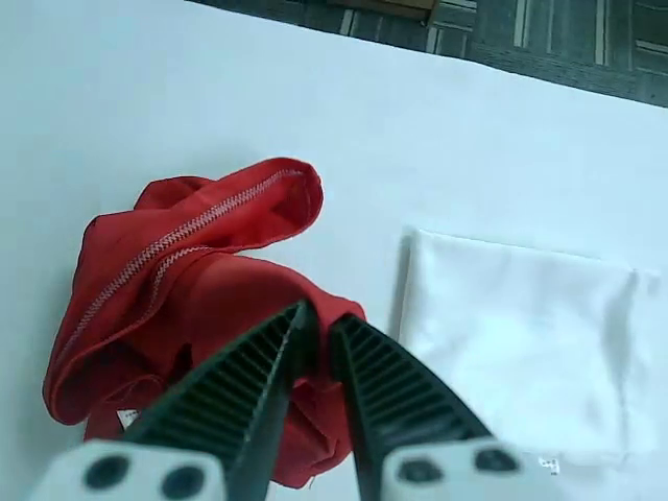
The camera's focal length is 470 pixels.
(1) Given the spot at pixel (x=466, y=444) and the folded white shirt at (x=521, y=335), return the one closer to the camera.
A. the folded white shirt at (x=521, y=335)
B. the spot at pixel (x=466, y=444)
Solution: B
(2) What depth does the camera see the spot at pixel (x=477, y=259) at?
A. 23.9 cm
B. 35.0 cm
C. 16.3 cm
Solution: B
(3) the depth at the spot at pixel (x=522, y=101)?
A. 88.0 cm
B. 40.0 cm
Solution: B
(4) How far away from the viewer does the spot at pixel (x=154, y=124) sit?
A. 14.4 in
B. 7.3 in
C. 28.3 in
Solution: A
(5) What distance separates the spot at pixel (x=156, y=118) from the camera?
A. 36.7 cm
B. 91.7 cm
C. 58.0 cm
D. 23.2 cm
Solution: A
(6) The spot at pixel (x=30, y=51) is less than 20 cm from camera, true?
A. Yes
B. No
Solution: B
